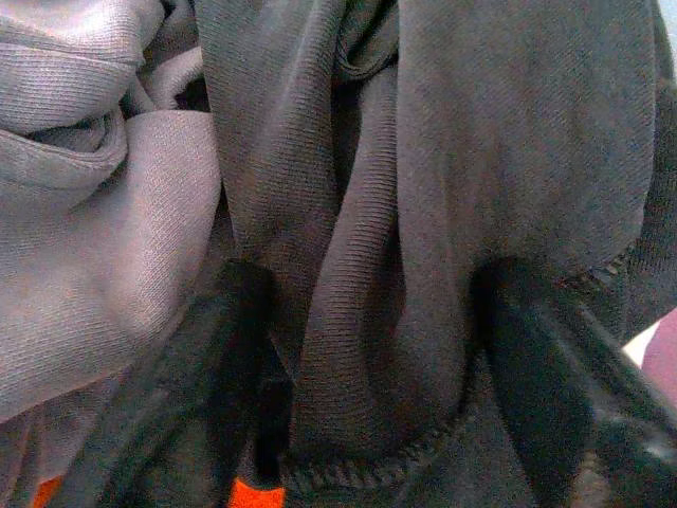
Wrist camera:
What's the camera depth reading for the spot at pixel <399, 91> (meters)? Return JSON.
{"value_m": 0.077}
Straight-line distance, the spot at pixel <592, 235> to the dark grey garment at <424, 211> (meters)? Return JSON.
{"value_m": 0.048}
Work out how far the dark grey garment at <424, 211> is from the camera's viewpoint. Use meters. Return JSON.
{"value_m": 0.077}
Determine whether the spot at pixel <381, 106> or the spot at pixel <196, 132> is closer to the camera. Return JSON.
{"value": "spot at pixel <381, 106>"}
